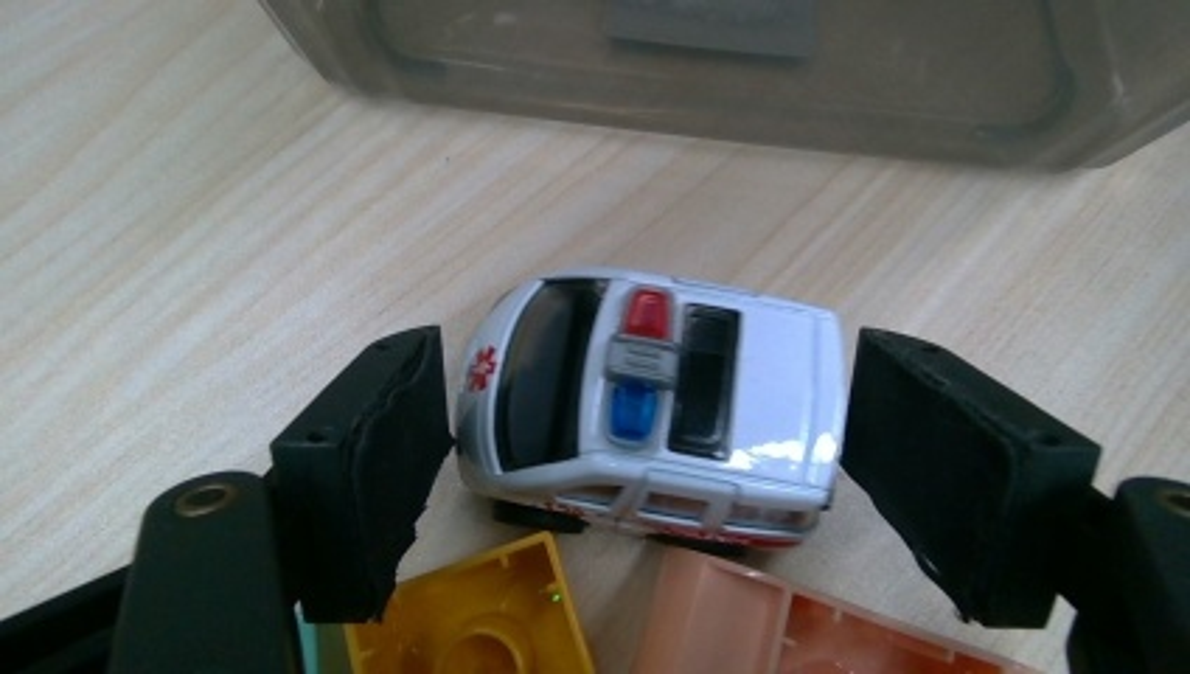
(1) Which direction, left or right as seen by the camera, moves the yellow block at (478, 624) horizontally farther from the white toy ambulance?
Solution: left
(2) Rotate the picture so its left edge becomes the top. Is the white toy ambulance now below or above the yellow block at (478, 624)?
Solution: below
